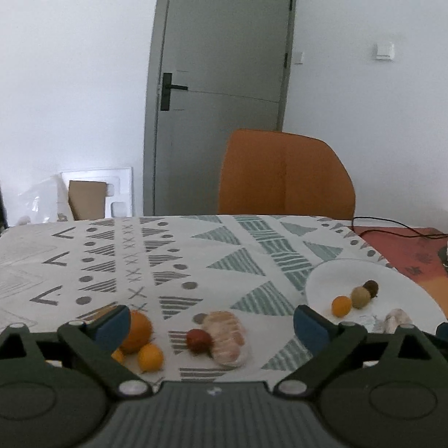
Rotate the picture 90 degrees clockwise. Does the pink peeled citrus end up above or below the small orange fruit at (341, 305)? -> above
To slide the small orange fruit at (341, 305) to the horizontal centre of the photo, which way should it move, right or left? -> left
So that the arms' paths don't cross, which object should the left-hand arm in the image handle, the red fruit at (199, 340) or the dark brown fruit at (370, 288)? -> the red fruit
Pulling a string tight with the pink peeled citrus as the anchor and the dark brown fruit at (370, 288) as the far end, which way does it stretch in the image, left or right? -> right
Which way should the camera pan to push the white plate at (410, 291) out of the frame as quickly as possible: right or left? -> left
